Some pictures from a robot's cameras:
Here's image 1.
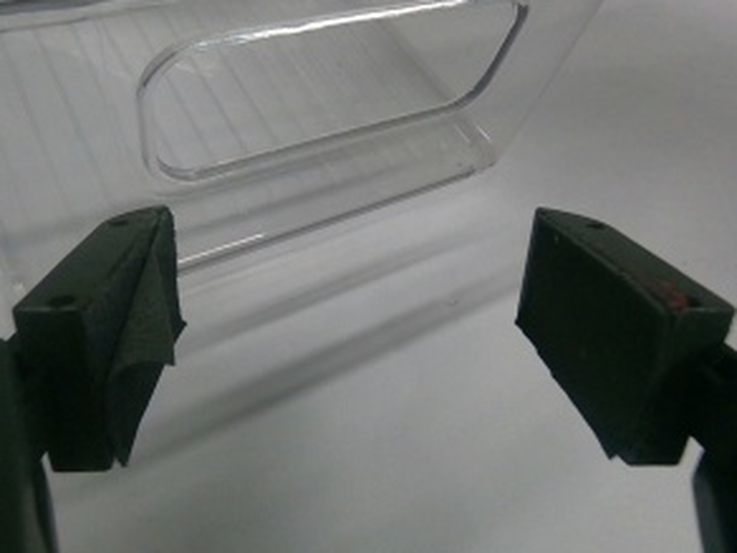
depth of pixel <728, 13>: 298 millimeters.
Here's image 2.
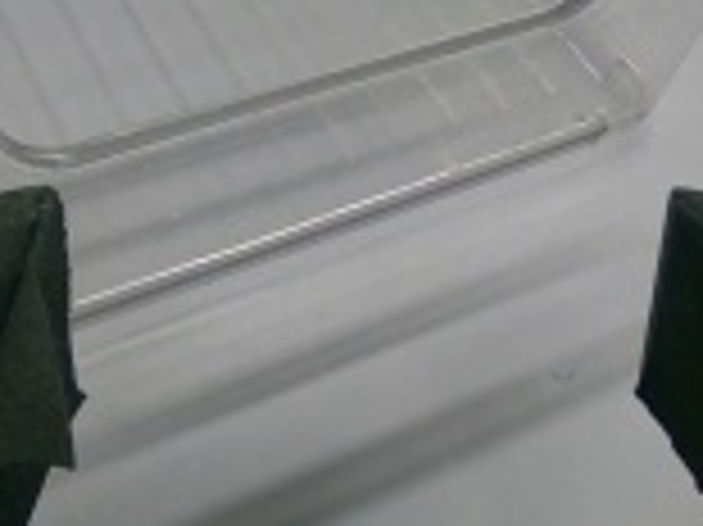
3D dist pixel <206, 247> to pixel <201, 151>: 19 millimeters.
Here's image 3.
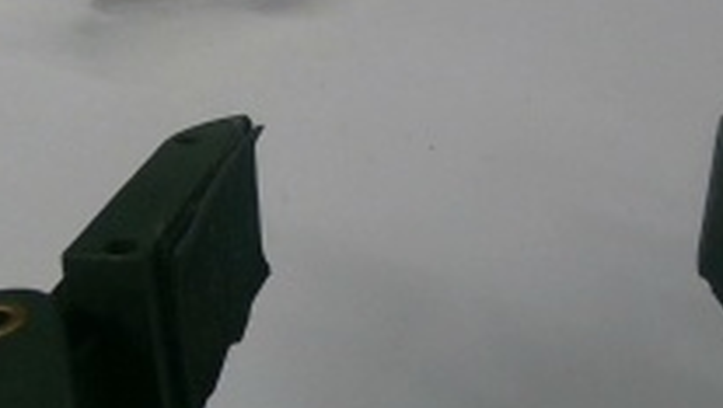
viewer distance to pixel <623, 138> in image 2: 184 millimeters.
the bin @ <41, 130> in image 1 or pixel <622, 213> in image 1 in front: The bin @ <41, 130> in image 1.
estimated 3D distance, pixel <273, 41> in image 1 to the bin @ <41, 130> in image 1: 86 millimeters.
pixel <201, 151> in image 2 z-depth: 165 millimeters.
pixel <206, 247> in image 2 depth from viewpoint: 155 millimeters.
